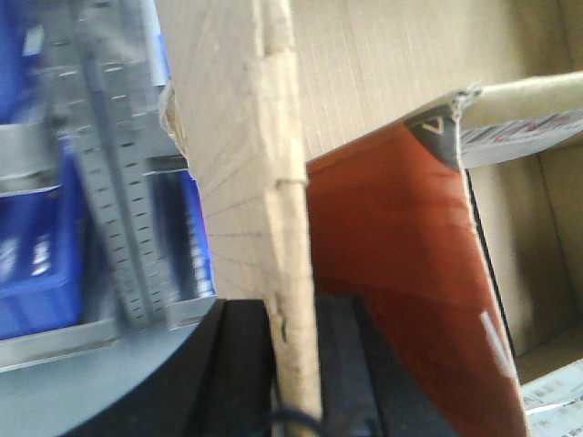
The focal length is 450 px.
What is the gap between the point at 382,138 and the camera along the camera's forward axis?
0.142m

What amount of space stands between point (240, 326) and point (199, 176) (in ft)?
0.339

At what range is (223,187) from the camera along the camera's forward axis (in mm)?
132

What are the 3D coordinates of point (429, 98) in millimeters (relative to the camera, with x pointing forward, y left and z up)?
(314, -103, 70)

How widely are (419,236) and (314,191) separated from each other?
6.9cm

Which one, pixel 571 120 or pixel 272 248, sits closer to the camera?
pixel 272 248

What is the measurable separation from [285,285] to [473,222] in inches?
2.57

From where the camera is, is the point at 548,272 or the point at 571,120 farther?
the point at 548,272

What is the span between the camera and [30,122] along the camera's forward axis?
1.762 feet

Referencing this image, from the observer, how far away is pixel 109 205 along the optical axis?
840 mm

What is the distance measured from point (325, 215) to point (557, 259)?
235mm

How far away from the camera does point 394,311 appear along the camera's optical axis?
0.160 m

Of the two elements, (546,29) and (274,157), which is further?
(546,29)

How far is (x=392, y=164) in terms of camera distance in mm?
140

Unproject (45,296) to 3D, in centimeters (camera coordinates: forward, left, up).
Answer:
(82.4, 43.3, -17.9)

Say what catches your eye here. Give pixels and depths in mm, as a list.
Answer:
- box (229, 137): 111 mm

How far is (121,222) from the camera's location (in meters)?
0.878

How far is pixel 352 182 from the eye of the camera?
0.545 feet
